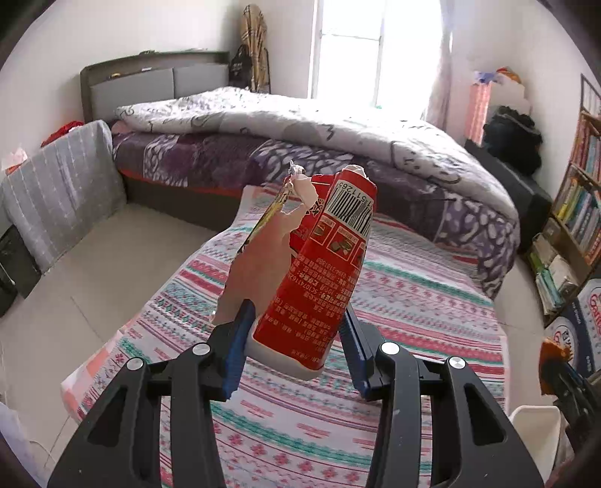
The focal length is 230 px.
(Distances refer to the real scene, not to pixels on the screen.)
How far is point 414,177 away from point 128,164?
3.798ft

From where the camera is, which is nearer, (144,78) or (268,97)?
(144,78)

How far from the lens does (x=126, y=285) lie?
2.211 ft

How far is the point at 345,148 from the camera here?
592 millimetres

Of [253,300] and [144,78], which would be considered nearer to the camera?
[253,300]

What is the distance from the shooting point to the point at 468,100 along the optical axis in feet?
4.80

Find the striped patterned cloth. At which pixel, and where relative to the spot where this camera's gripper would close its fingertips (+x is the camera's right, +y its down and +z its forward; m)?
(413, 300), offset (0.200, 0.053, 0.219)

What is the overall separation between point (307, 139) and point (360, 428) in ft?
2.23

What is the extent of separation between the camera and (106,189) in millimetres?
872

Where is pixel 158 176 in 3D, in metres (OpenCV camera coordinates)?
(-0.549, -0.289, 0.778)

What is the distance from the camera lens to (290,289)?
0.290 ft

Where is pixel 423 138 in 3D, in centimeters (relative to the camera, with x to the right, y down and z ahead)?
(49.9, -43.2, 73.1)

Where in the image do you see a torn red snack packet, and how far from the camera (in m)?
[323, 270], 0.088 m

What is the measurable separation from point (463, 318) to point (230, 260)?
438 mm

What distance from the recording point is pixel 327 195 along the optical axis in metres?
0.09

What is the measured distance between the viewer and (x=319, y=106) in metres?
1.32

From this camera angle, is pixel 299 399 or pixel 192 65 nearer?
pixel 299 399

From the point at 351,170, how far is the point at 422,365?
0.263 ft

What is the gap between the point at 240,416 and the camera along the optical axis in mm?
214

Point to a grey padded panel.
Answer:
(56, 188)
